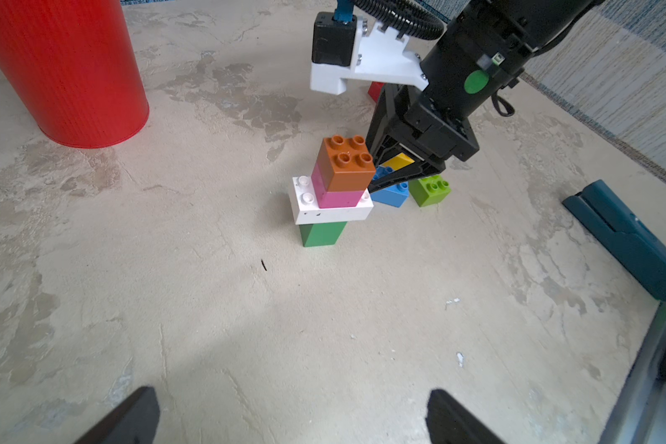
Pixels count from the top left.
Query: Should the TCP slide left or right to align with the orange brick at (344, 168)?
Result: Right
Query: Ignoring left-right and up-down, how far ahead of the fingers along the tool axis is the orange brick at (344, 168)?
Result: About 13.3 cm
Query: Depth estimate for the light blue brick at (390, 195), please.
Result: About 30.2 cm
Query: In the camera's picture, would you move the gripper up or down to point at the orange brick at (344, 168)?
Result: Up
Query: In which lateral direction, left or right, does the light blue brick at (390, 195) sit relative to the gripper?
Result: Right
